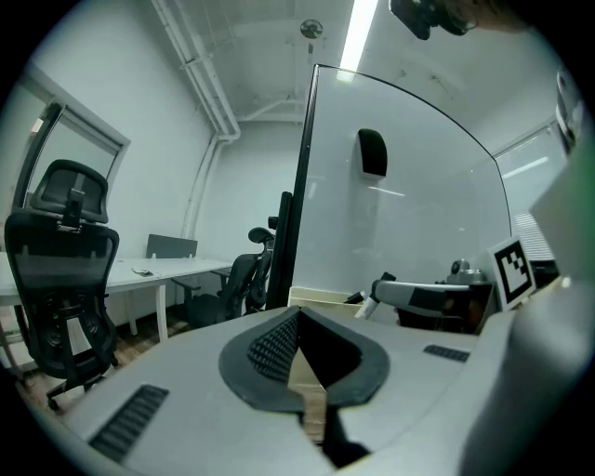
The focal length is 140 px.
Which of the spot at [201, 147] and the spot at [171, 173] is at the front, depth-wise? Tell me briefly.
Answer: The spot at [171, 173] is in front.
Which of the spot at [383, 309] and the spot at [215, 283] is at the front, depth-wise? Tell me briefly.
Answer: The spot at [383, 309] is in front.
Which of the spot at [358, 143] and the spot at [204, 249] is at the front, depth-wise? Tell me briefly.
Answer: The spot at [358, 143] is in front.
